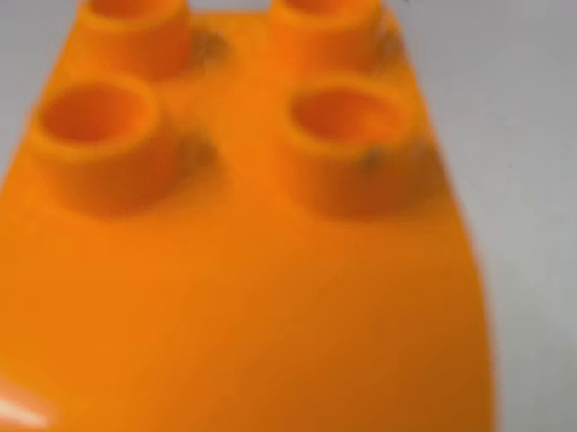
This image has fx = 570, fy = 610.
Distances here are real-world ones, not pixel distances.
Operator: What is the Euclidean distance between the point at x=273, y=189 and the point at x=505, y=25?
Robot: approx. 0.35m
Operator: What is the Euclidean distance between the point at x=8, y=81 and the point at x=73, y=159?
Robot: approx. 0.37m
Operator: What is the Euclidean distance between the point at x=538, y=361 and the point at x=496, y=91?
Robot: approx. 0.15m
Operator: Give the depth of the point at x=8, y=81 relative to the camera.
Robot: approx. 0.36m
Operator: Which one's further back, the point at x=273, y=189 or the point at x=496, y=91?
Robot: the point at x=496, y=91
Operator: is the point at x=505, y=25 behind the point at x=538, y=361 depth-wise
Robot: yep
Operator: Say which is more distant from the camera: the point at x=494, y=75 or the point at x=73, y=159.
Robot: the point at x=494, y=75
